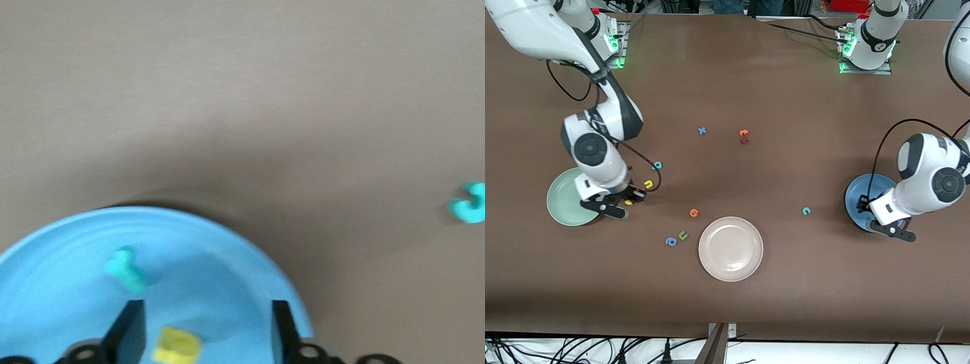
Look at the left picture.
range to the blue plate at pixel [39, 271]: 8 inches
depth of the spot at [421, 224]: 9 inches
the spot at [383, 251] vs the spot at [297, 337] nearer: the spot at [297, 337]
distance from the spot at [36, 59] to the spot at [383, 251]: 9 inches
